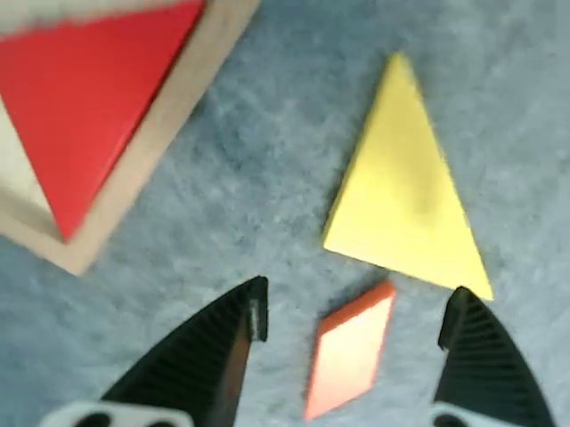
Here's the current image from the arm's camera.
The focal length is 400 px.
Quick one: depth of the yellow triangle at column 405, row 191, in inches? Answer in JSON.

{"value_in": 5.4}

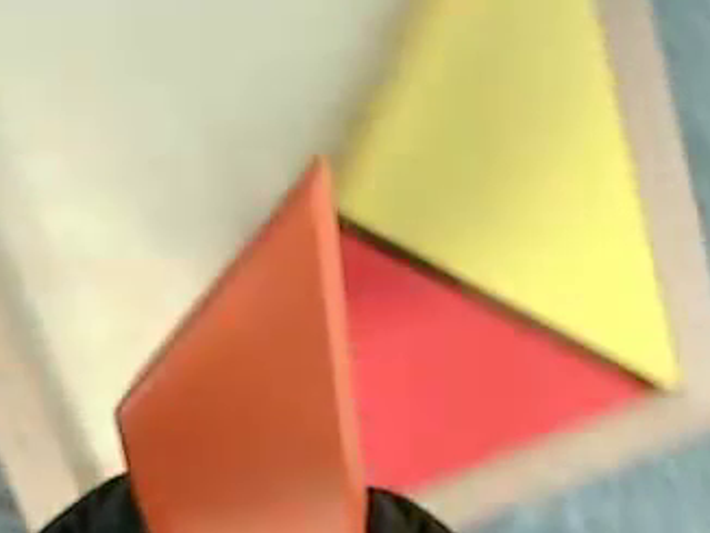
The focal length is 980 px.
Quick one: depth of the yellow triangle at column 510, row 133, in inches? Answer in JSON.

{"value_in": 6.3}

